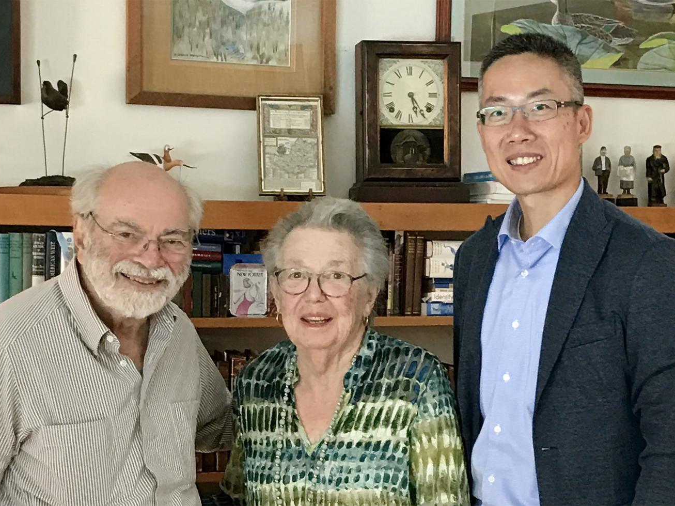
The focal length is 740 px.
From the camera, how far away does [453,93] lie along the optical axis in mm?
2495

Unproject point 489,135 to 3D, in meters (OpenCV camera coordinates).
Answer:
(0.31, -0.24, 1.52)

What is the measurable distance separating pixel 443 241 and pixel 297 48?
82 centimetres

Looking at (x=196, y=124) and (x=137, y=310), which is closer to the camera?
(x=137, y=310)

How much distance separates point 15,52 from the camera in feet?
7.54

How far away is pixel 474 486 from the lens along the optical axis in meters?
1.58

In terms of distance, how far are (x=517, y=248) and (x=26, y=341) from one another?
1010mm

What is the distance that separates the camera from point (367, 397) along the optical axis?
1.62 metres

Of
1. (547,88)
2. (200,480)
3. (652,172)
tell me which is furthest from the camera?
(652,172)

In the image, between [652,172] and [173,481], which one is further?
[652,172]

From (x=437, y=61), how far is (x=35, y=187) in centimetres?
134

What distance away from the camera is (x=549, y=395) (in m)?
1.43

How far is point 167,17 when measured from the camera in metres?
2.42

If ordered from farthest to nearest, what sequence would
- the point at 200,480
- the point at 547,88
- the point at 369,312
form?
1. the point at 200,480
2. the point at 369,312
3. the point at 547,88

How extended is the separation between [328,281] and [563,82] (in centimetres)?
64

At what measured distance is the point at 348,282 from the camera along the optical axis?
165cm

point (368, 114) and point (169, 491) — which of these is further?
point (368, 114)

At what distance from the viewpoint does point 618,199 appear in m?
2.63

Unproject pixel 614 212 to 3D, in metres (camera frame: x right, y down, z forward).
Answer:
(0.54, -0.08, 1.46)

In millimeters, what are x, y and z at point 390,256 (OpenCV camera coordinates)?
(169, 11, 2365)

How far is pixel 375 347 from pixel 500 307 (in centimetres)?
30

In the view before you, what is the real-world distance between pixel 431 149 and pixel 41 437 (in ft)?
5.05

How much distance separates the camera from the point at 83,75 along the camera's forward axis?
2.39m
